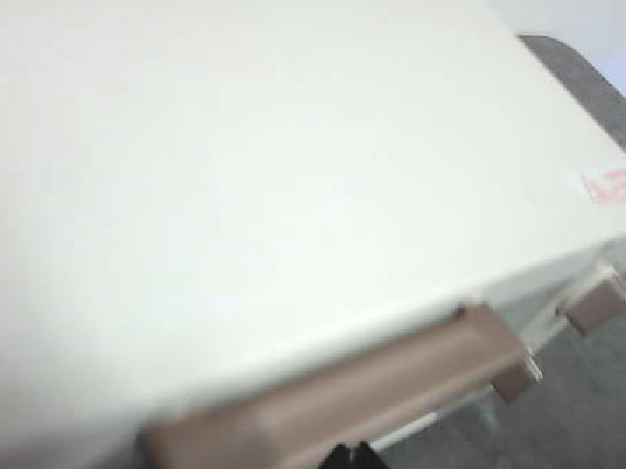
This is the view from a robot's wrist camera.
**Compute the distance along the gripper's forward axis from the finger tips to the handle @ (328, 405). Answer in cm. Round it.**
It's 6 centimeters.

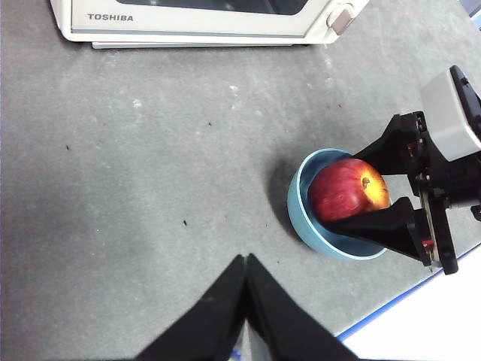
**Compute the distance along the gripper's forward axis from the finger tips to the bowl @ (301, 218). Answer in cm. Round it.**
It's 20 centimeters.

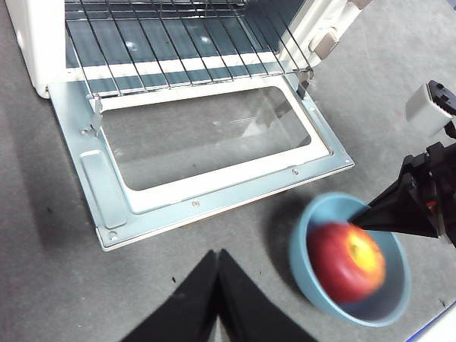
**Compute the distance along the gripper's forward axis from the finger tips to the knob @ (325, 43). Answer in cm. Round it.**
It's 36 centimeters.

